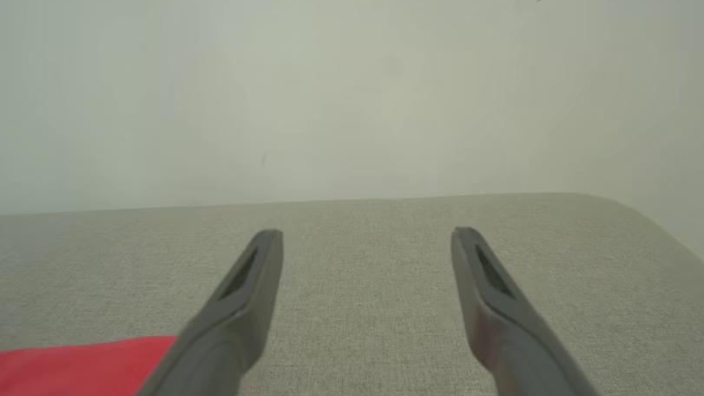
- Compute the depth of the surface at <89, 381> in camera coordinates. (Unit: centimetres) Answer in JSON.
- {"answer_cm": 22.5}
- how about the surface at <638, 29>, is it farther than 30 cm from the camera
Answer in JSON.
- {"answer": true}
- Determine the distance from the surface at <688, 201> to the surface at <509, 340>. (Unit: centimetres) Answer in JSON.
- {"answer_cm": 67.2}
- Which is farther away in this picture, the surface at <703, 211> or the surface at <700, 382>? Answer in JSON.
- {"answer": "surface at <703, 211>"}
